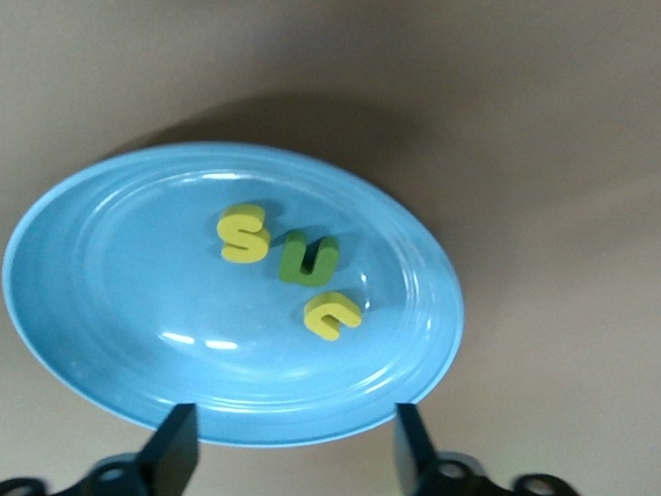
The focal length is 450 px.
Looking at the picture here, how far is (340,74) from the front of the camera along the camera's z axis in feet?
0.489

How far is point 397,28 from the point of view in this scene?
0.141 m

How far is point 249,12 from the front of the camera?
137mm

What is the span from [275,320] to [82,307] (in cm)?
8.8

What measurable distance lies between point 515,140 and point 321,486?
0.300 meters

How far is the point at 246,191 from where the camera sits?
168 mm

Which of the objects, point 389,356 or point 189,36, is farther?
point 389,356

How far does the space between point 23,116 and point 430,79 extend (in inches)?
5.58

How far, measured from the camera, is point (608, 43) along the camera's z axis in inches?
5.70

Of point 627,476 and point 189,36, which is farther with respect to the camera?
point 627,476

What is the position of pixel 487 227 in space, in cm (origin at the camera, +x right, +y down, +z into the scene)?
(6.7, -0.9, 19.1)

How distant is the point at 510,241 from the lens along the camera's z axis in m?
0.196

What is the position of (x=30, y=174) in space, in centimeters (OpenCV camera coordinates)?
(-11.5, -2.8, 17.0)

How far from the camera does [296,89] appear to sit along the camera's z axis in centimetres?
15.2

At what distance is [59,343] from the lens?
20.7cm

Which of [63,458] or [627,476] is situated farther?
[627,476]

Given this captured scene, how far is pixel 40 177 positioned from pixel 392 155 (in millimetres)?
135

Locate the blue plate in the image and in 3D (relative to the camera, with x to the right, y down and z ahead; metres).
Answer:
[102, 282], at (-0.100, 0.015, 0.195)
